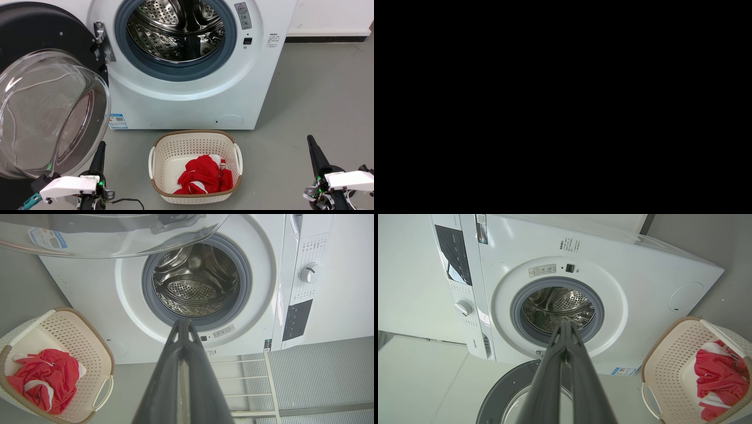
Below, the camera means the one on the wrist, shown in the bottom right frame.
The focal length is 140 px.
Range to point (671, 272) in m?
0.405 meters
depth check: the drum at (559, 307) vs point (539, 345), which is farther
the drum at (559, 307)
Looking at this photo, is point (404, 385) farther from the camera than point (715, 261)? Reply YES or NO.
YES
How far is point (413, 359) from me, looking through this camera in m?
1.262 meters
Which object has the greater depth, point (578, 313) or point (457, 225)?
point (578, 313)
